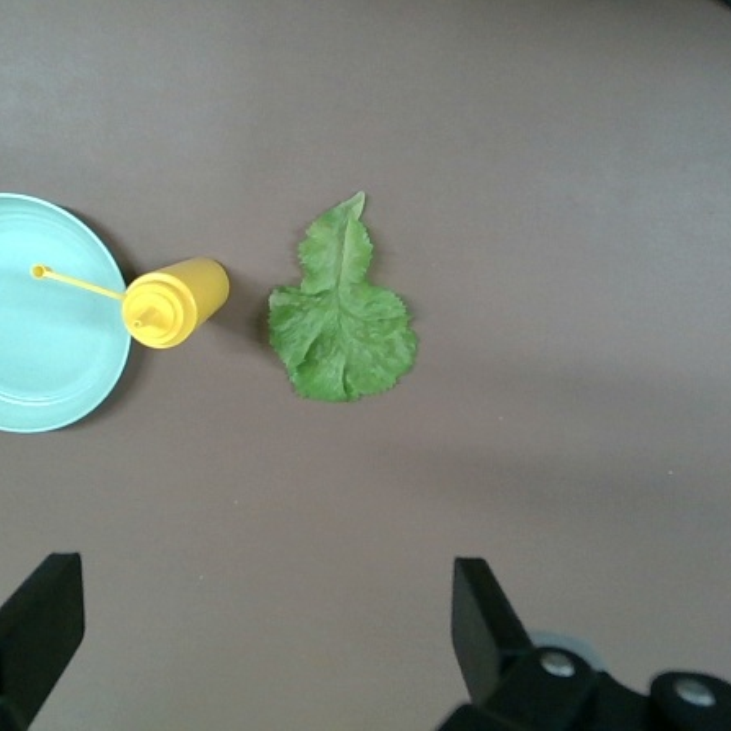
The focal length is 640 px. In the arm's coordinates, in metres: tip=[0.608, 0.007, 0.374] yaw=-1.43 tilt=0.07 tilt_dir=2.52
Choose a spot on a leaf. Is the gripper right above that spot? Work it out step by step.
Leaf: pixel (344, 314)
Where the gripper would land: (319, 339)
Gap right in the image ≈ 0.020 m
Gap up in the image ≈ 0.021 m
Image right, in the arm's axes = (cos(yaw), sin(yaw)) = (cos(-1.43), sin(-1.43)) = (0.140, -0.990)
Image up, in the arm's axes = (-sin(yaw), cos(yaw)) = (0.990, 0.140)
Move = gap right × image right + gap up × image up = 0.020 × (0.140, -0.990) + 0.021 × (0.990, 0.140) = (0.024, -0.017) m
New position = tip + move = (0.608, 0.007) + (0.024, -0.017) = (0.632, -0.010) m
Length of the move = √(0.024² + (-0.017)²) = 0.029 m
Lined up (within 0.02 m)? 0.029 ≥ 0.02, so no
